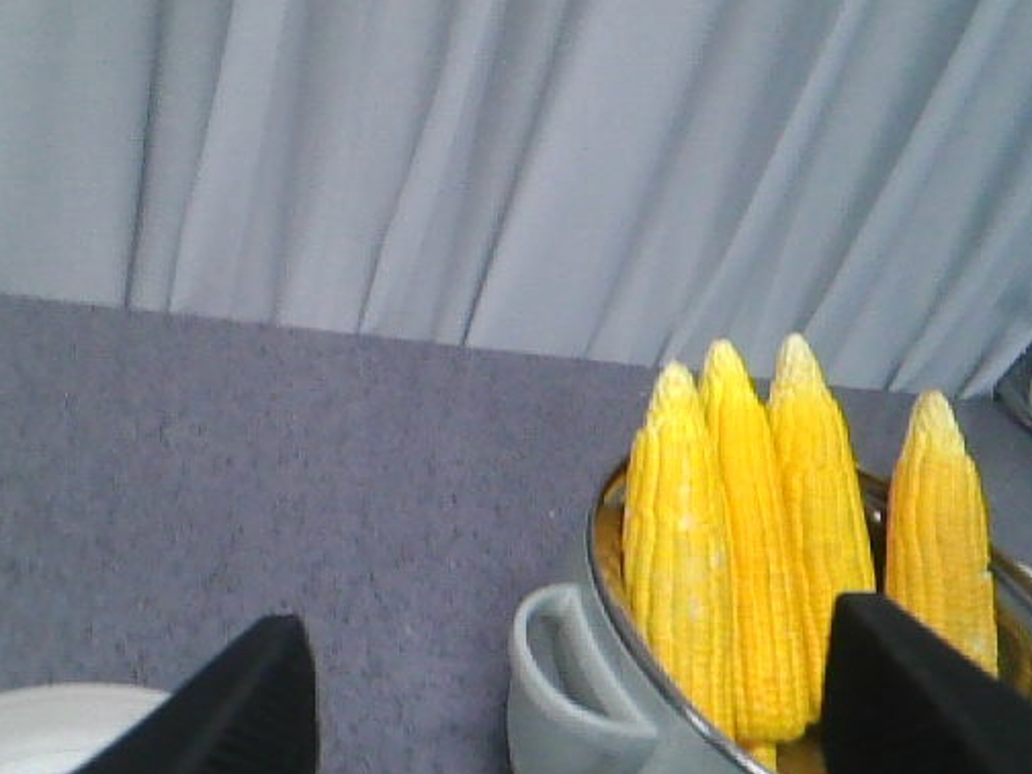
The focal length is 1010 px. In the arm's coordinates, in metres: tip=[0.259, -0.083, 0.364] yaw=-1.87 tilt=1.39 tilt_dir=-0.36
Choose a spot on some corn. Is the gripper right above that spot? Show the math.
Corn: at (936, 570)
Where the gripper would land: below the picture
Offset right in the picture ≈ 0.239 m
Offset up in the picture ≈ 0.267 m
Picture right, in the arm's axes = (cos(yaw), sin(yaw)) = (cos(-1.87), sin(-1.87)) = (-0.295, -0.956)
Picture up, in the arm's axes = (-sin(yaw), cos(yaw)) = (0.956, -0.295)
Move = offset right × picture right + offset up × picture up = 0.239 × (-0.295, -0.956) + 0.267 × (0.956, -0.295) = (0.185, -0.307) m
New position = tip + move = (0.259, -0.083) + (0.185, -0.307) = (0.444, -0.390) m
Distance to move = √(0.185² + (-0.307)²) = 0.358 m
Lined up (within 0.02 m)? 0.358 ≥ 0.02, so no
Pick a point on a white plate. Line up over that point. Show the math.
White plate: at (3, 746)
Where the gripper would land: below the picture
Offset right in the picture ≈ -0.126 m
Offset up in the picture ≈ 0.177 m
Picture right, in the arm's axes = (cos(yaw), sin(yaw)) = (cos(-1.87), sin(-1.87)) = (-0.295, -0.956)
Picture up, in the arm's axes = (-sin(yaw), cos(yaw)) = (0.956, -0.295)
Move = offset right × picture right + offset up × picture up = -0.126 × (-0.295, -0.956) + 0.177 × (0.956, -0.295) = (0.206, 0.068) m
New position = tip + move = (0.259, -0.083) + (0.206, 0.068) = (0.465, -0.015) m
Distance to move = √(0.206² + 0.068²) = 0.217 m
Already lined up (within 0.02 m)? 0.217 ≥ 0.02, so no
